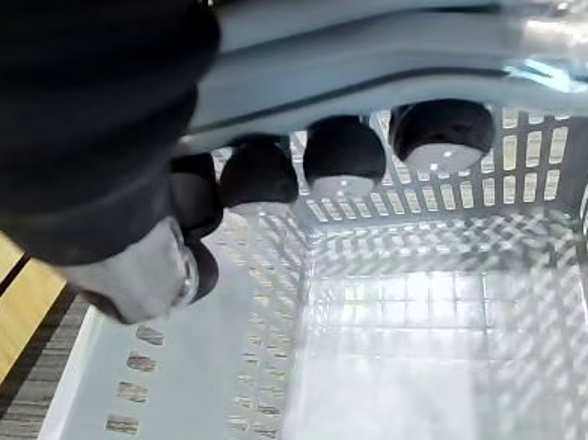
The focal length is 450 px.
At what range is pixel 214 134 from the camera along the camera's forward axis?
3.57 inches

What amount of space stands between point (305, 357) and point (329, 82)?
300 mm

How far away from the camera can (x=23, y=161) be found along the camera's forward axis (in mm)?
55

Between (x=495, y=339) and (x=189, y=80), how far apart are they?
0.315 m

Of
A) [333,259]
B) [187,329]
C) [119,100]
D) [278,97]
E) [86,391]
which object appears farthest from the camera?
[333,259]

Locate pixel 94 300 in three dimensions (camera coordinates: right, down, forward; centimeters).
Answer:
(-3.9, 1.6, 8.7)

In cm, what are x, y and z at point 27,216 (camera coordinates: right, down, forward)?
(-3.7, -0.1, 6.1)

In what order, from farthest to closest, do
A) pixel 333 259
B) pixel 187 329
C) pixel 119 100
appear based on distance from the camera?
pixel 333 259, pixel 187 329, pixel 119 100

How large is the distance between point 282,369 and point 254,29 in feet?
0.995

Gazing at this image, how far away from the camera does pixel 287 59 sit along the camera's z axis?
3.01 inches

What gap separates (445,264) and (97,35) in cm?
33.5

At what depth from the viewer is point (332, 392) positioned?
13.27 inches

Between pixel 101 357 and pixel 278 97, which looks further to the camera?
pixel 101 357

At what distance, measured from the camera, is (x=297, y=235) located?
383mm

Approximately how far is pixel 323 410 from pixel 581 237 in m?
0.210

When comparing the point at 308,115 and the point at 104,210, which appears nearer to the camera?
the point at 104,210

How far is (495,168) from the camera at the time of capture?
0.314 meters

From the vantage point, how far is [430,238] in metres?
0.361

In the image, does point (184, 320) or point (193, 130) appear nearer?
point (193, 130)

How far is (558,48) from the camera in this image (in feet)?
0.233

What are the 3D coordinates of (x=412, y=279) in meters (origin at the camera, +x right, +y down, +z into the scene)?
(0.088, 0.044, 0.353)

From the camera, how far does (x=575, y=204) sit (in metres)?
0.322

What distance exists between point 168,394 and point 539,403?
0.223m
